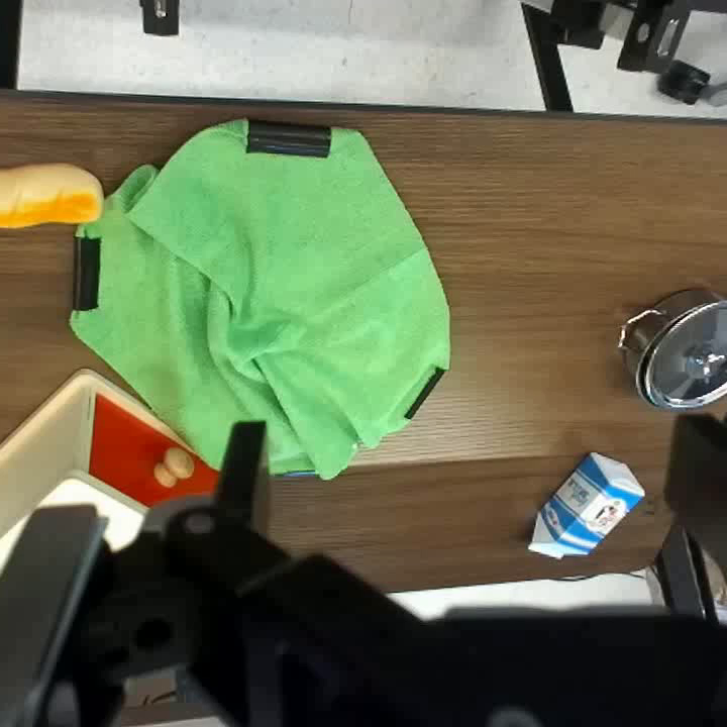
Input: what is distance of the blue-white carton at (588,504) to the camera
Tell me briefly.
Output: In this image, the depth of the blue-white carton at (588,504) is roughly 648 millimeters.
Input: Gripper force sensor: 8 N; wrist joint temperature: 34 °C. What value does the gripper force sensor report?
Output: 8 N.
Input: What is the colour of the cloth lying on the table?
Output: Bright green.
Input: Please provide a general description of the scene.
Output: A crumpled cloth with dark patches along its edges lies on a wooden table, with a bread-like item at the left edge and a box-like object with a round knob below it. On the right are a metal pot with a lid and a small carton lying on its side. Dark parts of a gripper obscure the lower portion of the view.
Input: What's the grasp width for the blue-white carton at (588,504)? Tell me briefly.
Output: To grasp the blue-white carton at (588,504), the gripper must open about 59 millimeters.
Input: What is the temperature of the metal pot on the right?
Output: The temperature of the pot cannot be determined from the photo.
